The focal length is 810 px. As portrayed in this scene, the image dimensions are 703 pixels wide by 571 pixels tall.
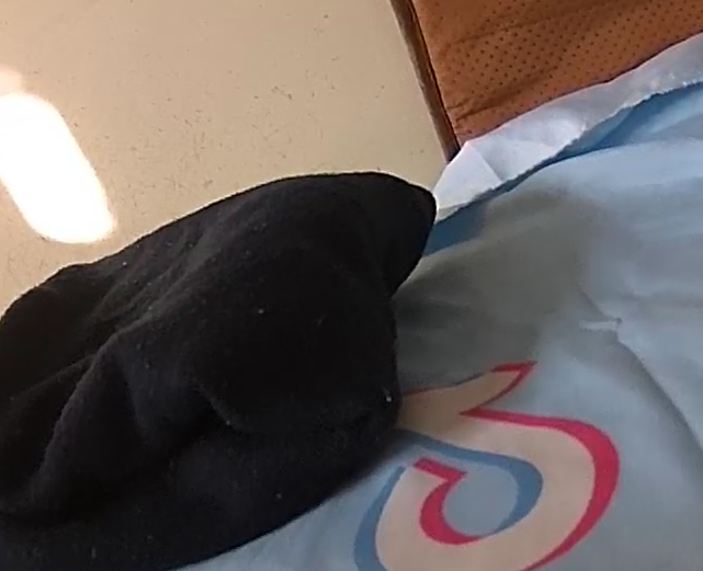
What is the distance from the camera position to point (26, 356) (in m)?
0.30

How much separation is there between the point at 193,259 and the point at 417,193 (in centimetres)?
9.1

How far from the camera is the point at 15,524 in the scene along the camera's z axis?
25.2cm

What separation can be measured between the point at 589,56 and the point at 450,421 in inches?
11.87

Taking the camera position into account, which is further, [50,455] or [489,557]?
[50,455]

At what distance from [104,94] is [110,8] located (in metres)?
0.06

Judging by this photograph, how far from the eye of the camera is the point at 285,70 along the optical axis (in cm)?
49.1

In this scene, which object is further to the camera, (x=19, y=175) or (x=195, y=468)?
(x=19, y=175)

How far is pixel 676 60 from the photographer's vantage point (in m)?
0.41

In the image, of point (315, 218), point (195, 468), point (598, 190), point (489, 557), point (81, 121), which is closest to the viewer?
point (489, 557)

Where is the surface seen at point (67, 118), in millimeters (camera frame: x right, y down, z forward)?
(-186, -113, 506)

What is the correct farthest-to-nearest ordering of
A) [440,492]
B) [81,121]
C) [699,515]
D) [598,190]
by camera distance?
1. [81,121]
2. [598,190]
3. [440,492]
4. [699,515]

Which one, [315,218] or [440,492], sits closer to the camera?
[440,492]

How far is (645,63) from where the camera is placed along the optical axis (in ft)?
1.43

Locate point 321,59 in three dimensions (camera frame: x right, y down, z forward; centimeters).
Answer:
(-1.9, -13.9, 48.7)

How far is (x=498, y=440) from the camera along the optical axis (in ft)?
0.71

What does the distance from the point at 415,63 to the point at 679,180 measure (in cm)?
20.1

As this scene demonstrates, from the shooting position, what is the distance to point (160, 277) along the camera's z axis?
1.101 ft

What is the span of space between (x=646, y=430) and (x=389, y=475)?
0.08 m

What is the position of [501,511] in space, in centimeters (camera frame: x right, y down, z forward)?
(3.6, 5.4, 18.9)

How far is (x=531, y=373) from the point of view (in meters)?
0.24

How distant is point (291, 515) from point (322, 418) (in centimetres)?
3.3

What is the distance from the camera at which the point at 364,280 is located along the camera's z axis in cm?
26.1
